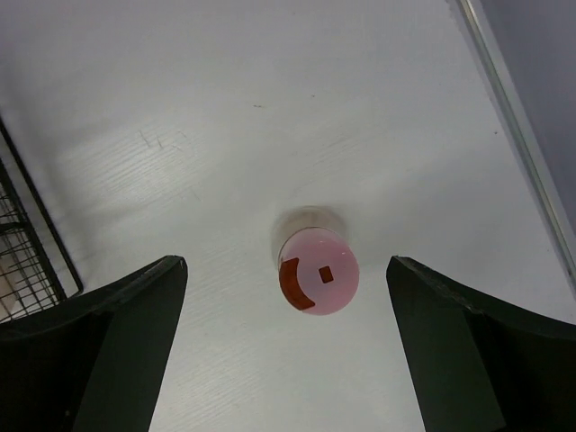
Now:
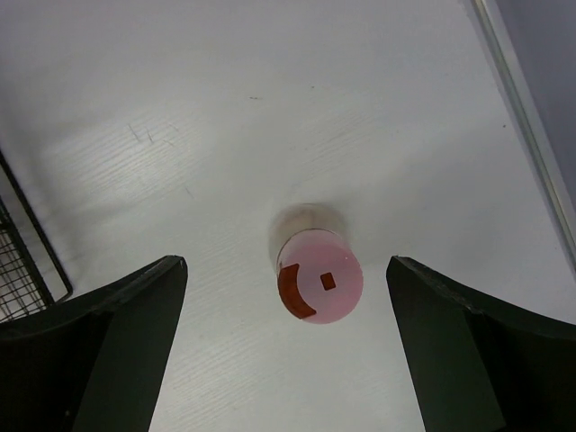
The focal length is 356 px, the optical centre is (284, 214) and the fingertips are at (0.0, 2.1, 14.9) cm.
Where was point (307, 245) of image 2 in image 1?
[307, 241]
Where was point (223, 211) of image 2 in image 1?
[227, 214]
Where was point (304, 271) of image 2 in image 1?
[304, 265]
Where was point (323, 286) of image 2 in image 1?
[321, 279]
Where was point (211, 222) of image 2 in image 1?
[216, 224]
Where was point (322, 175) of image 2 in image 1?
[323, 179]
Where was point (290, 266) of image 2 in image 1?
[290, 260]
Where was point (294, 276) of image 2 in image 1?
[294, 269]
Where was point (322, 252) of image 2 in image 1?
[321, 248]
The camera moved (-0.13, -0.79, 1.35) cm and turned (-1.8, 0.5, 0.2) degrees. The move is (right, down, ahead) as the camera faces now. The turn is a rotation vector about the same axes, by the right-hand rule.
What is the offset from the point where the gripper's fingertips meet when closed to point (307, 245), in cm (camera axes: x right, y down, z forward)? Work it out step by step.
In image 1: (307, 241)
Lens distortion: small
Without the rotation = (307, 241) rotated by (1.8, -0.5, -0.2) degrees = (304, 230)
Parallax in y = 230 - 245 = -15 px
Pixels from centre = 230 - 214 = 16 px
Depth = (focal length × move down - pixels from centre × move ahead) / parallax = (356 × (-0.79) - 16 × 1.35) / (-15) = (-281.24 - 21.6) / (-15) = -302.84 / (-15) = 20.2 cm
Right of the camera = (x - centre x) × depth / focal length = (307 - 284) × 20.2 / 356 = 1.3 cm
Down from the camera = (y - centre y) × depth / focal length = (245 - 214) × 20.2 / 356 = 1.8 cm
Offset = (right, down, depth) - fingertips = (1.3, 1.8, 20.2) - (0.0, 2.1, 14.9) = (1.3, -0.3, 5.3) cm
Between the fingers? no
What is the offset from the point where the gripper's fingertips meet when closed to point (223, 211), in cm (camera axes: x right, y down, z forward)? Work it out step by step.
In image 1: (227, 214)
Lens distortion: small
Without the rotation = (227, 214) rotated by (1.8, -0.5, -0.2) degrees = (224, 203)
Parallax in y = 203 - 211 = -8 px, too small to triangulate
Estimated depth ≈ 29.7 cm
Right of the camera = (x - centre x) × depth / focal length = (223 - 284) × 29.7 / 356 = -5.1 cm
Down from the camera = (y - centre y) × depth / focal length = (211 - 214) × 29.7 / 356 = -0.3 cm
Offset = (right, down, depth) - fingertips = (-5.1, -0.3, 29.7) - (0.0, 2.1, 14.9) = (-5.1, -2.4, 14.8) cm
Between the fingers? no
